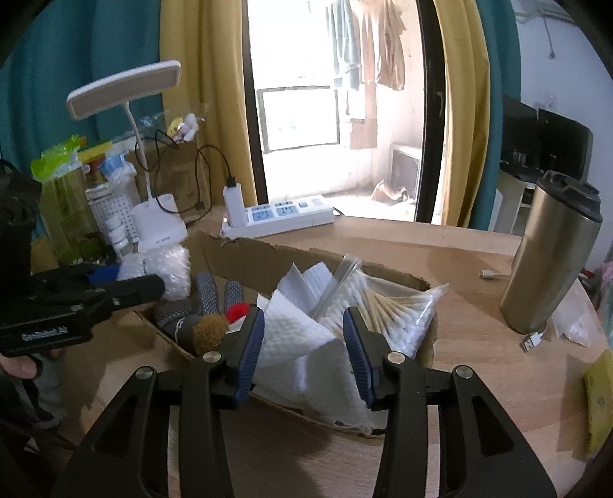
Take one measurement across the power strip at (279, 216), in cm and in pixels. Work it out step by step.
Physical size ≈ 18.8 cm
Edges: (221, 228), (332, 206)
Apparent size = √((332 − 221)² + (228 − 206)²) = 113 px
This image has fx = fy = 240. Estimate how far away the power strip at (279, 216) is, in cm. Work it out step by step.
Depth = focal length × physical size / apparent size = 240 × 18.8 / 113 = 39.9 cm
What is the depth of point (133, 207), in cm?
38.1
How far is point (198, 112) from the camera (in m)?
0.411
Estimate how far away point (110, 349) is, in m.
0.198
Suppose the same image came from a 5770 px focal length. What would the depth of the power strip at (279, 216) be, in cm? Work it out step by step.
Depth = focal length × physical size / apparent size = 5770 × 18.8 / 113 = 960.0 cm
